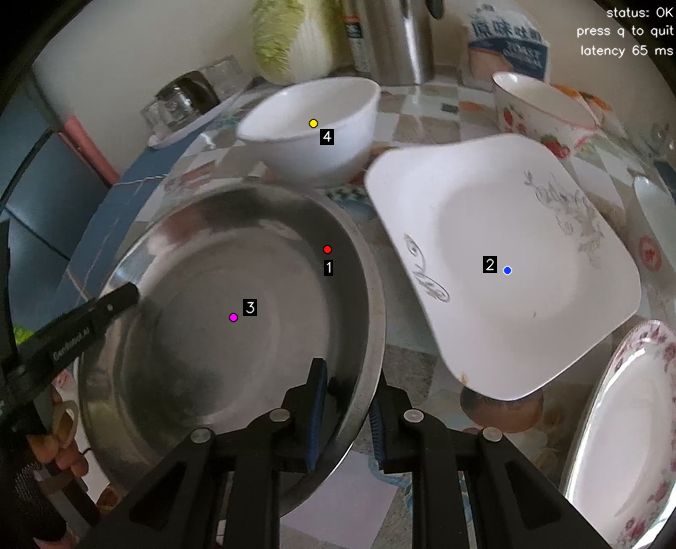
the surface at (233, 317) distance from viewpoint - 15.3 centimeters
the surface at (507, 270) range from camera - 13.5 centimeters
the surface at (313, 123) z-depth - 21.6 centimeters
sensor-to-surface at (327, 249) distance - 14.3 centimeters
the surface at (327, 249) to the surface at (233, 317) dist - 7.2 centimeters
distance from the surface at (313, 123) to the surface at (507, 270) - 22.0 centimeters
